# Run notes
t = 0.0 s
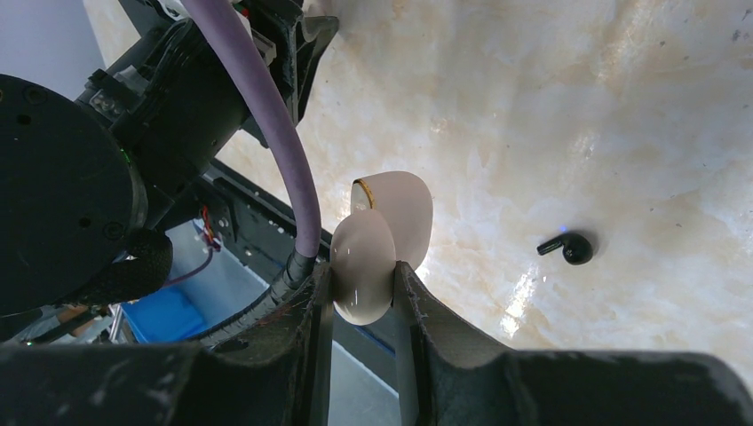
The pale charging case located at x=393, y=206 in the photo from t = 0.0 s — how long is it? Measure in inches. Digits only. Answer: 2.4
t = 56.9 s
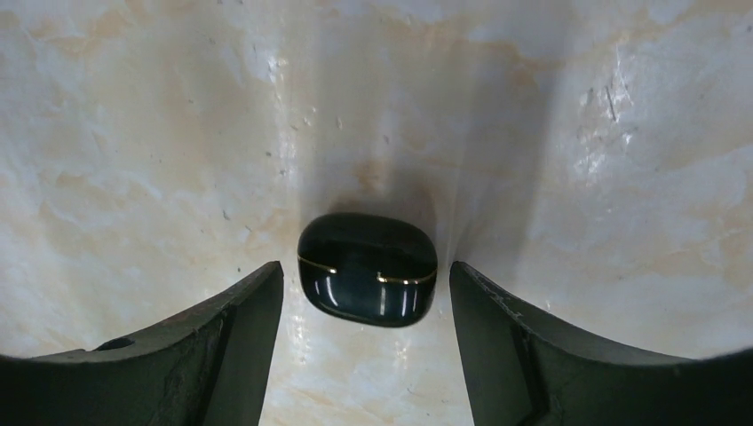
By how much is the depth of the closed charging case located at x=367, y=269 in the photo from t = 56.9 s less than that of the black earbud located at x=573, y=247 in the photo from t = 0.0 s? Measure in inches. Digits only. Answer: 3.0
